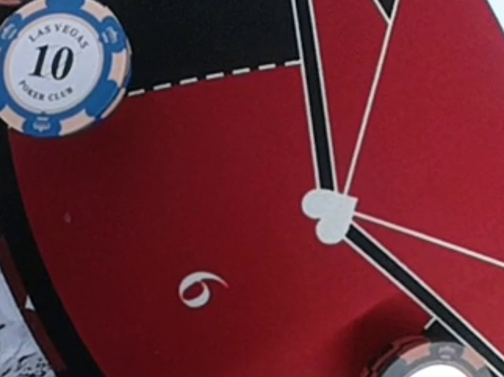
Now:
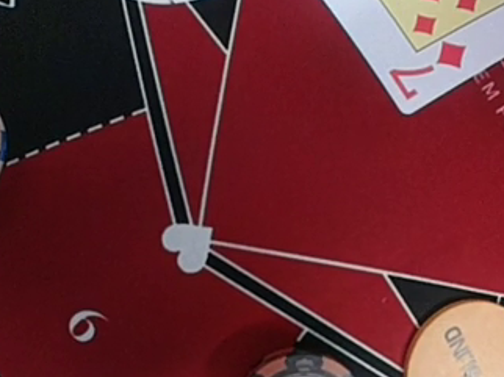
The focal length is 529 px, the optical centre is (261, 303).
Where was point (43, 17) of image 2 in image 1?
out of view
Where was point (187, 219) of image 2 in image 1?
[332, 185]
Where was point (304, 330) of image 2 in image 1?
[432, 318]
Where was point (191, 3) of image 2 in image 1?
out of view
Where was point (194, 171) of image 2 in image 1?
[345, 136]
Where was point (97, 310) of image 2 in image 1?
[216, 273]
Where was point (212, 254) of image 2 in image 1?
[353, 226]
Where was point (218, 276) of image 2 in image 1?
[356, 250]
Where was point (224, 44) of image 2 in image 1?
[387, 13]
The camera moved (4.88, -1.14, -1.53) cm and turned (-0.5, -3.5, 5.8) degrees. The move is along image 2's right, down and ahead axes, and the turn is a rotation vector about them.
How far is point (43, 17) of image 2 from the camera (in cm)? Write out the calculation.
In image 1: out of view, so can't triangulate
Depth by eye ≈ 14.9 cm
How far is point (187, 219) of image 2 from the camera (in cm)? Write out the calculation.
In image 1: (332, 185)
Lens distortion: small
With the camera's turn undone = (332, 185) rotated by (0.5, 3.5, -5.8) degrees = (353, 171)
Shift in x = 353 - 187 = 166 px
Pixels from centre = 353 - 261 = 92 px
Depth = (focal length × move right - pixels from centre × move ahead) / shift = (529 × 4.88 - 92 × (-1.53)) / 166 = (2581.52 - (-140.76)) / 166 = 2722.28 / 166 = 16.4 cm
